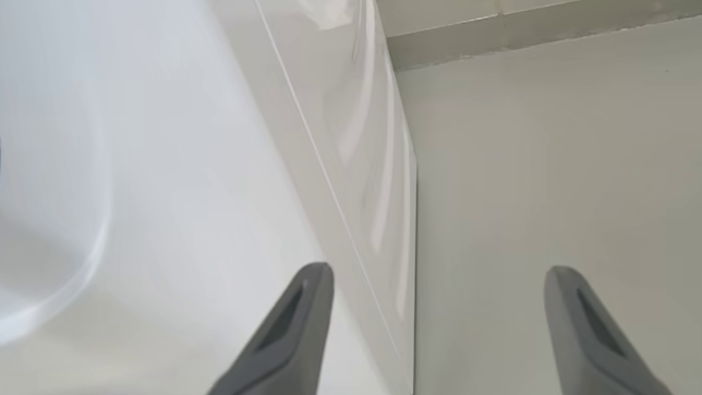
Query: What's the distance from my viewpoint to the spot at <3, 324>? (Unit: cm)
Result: 38.0 cm.
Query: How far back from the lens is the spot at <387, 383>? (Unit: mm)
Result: It's roughly 392 mm from the lens.
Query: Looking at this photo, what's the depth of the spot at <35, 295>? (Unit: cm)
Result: It's roughly 36.6 cm from the lens.
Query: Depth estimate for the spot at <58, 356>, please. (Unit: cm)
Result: Around 38.4 cm.
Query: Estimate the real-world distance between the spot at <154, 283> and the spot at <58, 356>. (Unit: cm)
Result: They're about 12.1 cm apart.
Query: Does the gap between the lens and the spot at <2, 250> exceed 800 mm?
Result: nope
